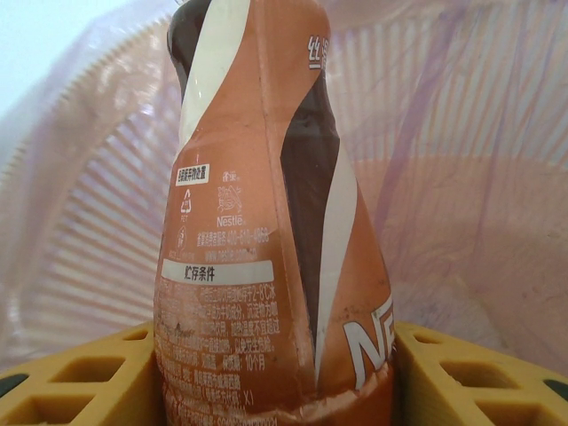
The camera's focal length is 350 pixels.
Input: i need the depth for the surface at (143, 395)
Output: about 2.6 inches
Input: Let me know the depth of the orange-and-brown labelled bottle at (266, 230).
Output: about 2.4 inches
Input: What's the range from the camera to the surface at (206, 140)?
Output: about 2.6 inches
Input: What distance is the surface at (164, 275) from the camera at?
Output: about 2.6 inches
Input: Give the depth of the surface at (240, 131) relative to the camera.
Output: about 2.6 inches
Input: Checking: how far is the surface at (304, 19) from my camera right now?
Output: about 2.8 inches
